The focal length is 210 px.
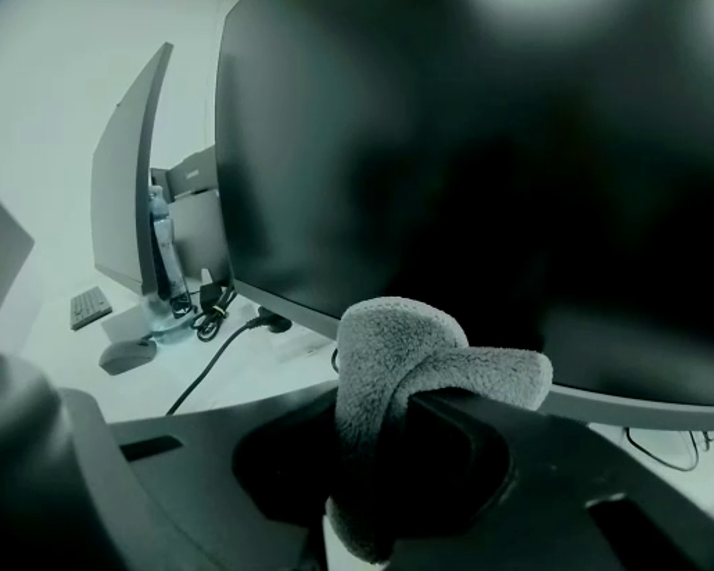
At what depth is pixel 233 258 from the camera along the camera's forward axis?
205 millimetres

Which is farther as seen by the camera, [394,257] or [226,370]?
[226,370]

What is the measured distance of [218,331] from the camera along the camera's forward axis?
0.345 metres

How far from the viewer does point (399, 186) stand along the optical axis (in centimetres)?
8.8

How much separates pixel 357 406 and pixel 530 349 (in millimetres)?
80

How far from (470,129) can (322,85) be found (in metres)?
0.088

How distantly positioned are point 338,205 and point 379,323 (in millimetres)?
69

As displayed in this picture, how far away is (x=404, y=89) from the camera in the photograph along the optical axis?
6.8cm

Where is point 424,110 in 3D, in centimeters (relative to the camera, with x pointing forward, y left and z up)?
(6.9, -2.7, 7.4)

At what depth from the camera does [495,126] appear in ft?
0.184

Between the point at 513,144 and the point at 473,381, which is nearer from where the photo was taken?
the point at 513,144

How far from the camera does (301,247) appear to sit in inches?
5.46

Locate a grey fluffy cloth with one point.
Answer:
(409, 361)

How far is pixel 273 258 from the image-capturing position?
16.2cm

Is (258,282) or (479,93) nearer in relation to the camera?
(479,93)

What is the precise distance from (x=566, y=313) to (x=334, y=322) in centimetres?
12.9

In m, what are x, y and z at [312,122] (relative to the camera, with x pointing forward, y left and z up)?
(0.102, 0.028, 0.094)

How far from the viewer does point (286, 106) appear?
107mm
